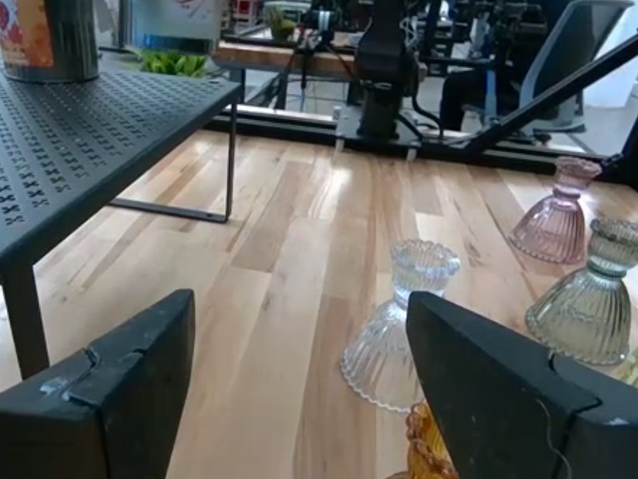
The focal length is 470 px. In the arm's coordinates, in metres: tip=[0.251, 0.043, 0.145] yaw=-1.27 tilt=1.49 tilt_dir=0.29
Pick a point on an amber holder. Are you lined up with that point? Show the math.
Amber holder: at (434, 460)
Going straight down, the gripper lands: below the picture
Offset right in the picture ≈ 0.052 m
Offset up in the picture ≈ 0.019 m
Picture right, in the arm's axes = (cos(yaw), sin(yaw)) = (cos(-1.27), sin(-1.27)) = (0.296, -0.955)
Picture up, in the arm's axes = (-sin(yaw), cos(yaw)) = (0.955, 0.296)
Move = offset right × picture right + offset up × picture up = 0.052 × (0.296, -0.955) + 0.019 × (0.955, 0.296) = (0.034, -0.044) m
Goal = tip + move = (0.251, 0.043) + (0.034, -0.044) = (0.285, -0.001) m
Length of the move = √(0.034² + (-0.044)²) = 0.056 m
Lined up (within 0.02 m)? 0.056 ≥ 0.02, so no
